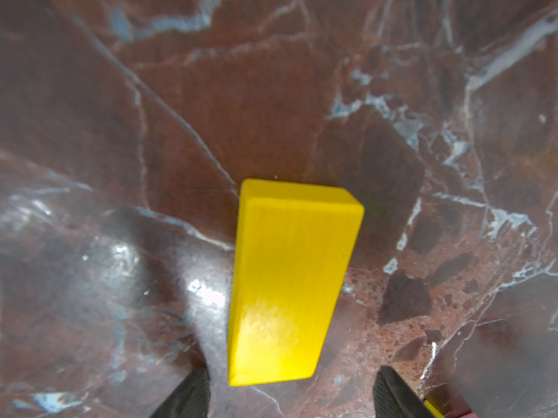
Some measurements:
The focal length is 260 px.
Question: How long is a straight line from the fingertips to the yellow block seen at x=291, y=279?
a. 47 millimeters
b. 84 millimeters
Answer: a

